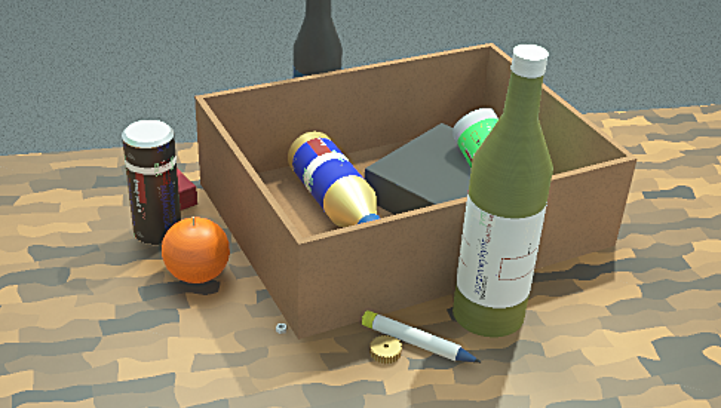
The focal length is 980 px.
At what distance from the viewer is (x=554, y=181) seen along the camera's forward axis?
3.366 feet

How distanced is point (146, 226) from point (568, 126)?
49.8 centimetres

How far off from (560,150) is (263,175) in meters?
0.36

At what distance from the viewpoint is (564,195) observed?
1.04m

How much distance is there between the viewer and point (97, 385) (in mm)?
922

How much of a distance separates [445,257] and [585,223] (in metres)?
0.18

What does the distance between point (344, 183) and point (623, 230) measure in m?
0.34

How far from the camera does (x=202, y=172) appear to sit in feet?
3.87

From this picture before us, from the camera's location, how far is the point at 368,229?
0.94 metres

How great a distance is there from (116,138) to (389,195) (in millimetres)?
1819

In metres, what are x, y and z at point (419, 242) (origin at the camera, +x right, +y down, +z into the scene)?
(0.059, 0.039, 0.985)

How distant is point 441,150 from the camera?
1.20 metres

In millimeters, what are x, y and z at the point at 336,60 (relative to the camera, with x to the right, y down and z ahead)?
(-29, -173, 1195)

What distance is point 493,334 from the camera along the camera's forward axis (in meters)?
0.99

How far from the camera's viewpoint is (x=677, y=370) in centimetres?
96.8

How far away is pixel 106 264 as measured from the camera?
1067 mm

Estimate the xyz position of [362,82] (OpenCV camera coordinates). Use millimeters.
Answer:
(3, -149, 1217)
